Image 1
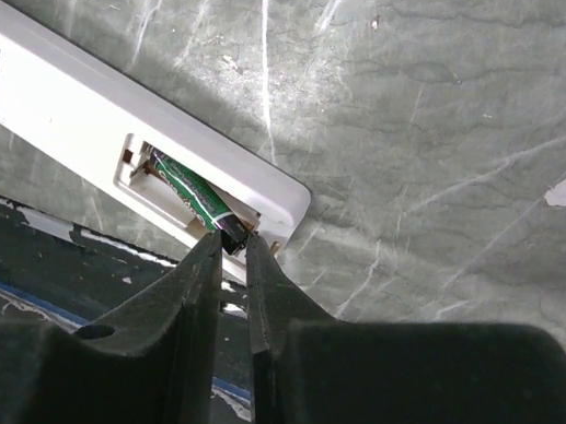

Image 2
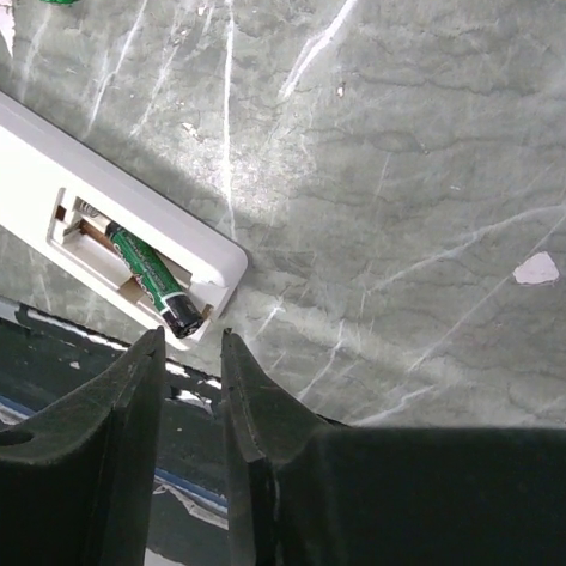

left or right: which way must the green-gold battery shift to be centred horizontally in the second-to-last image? right
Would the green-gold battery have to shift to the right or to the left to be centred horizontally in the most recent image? right
